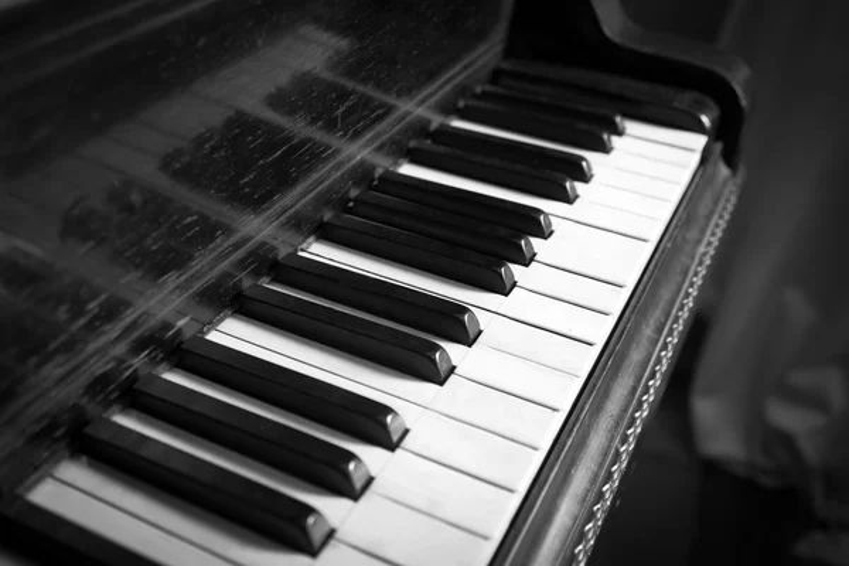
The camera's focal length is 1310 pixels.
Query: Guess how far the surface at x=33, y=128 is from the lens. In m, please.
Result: I'd estimate 0.437m.
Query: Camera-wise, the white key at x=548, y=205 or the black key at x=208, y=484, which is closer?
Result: The black key.
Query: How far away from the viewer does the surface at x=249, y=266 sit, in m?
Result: Estimated at 0.548m.
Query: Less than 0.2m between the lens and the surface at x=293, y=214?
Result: Nope
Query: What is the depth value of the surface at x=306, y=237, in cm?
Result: Somewhere near 58.4cm.
